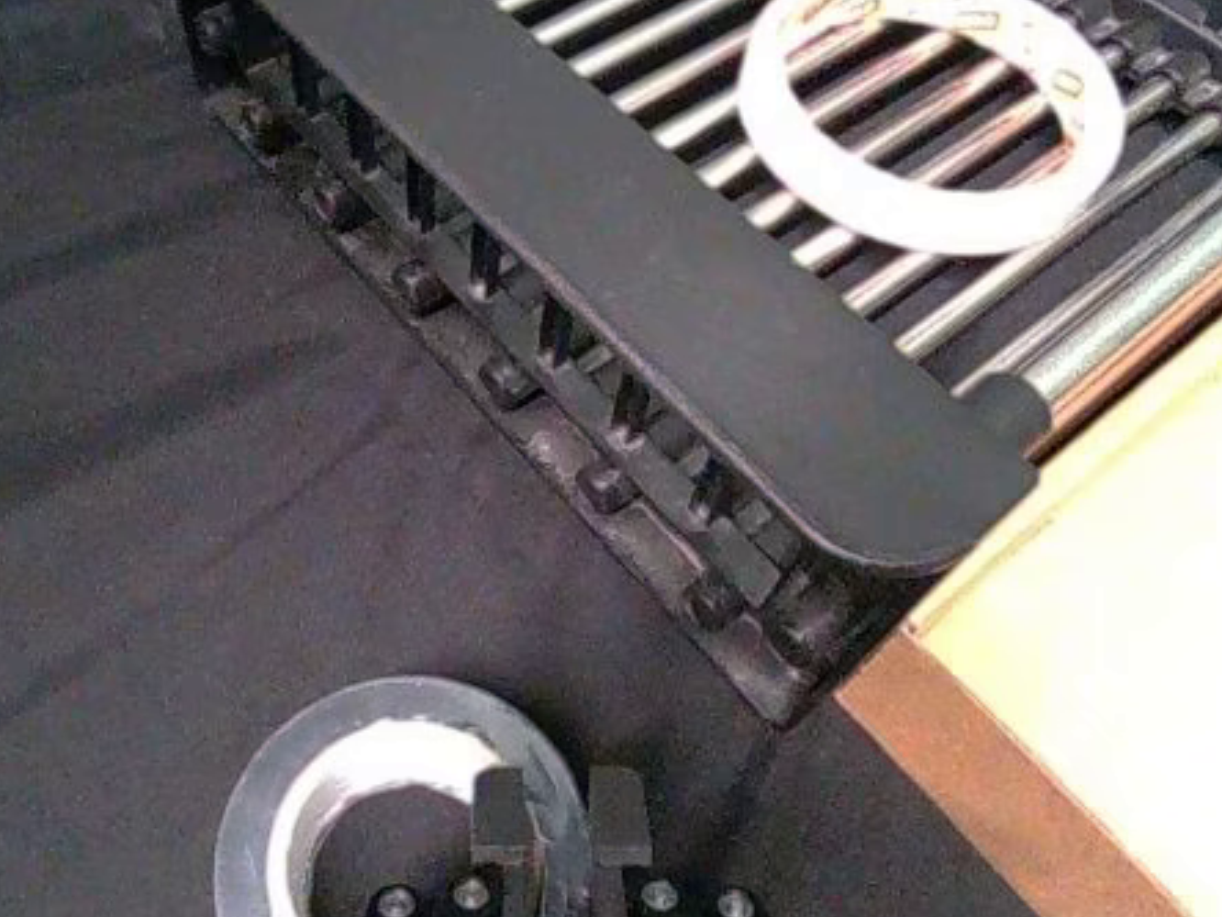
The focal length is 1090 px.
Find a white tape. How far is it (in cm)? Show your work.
Pixel: (887, 207)
Opposite edges: (746, 48), (1111, 170)
Size in the image = √((1111 - 746)² + (170 - 48)²) = 385 px
True size ≈ 9.1 cm
Depth = focal length × true size / size in the image = 1090 × 9.1 / 385 = 25.8 cm
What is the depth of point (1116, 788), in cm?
20.4
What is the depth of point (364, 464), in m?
0.23
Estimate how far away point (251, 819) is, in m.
0.18
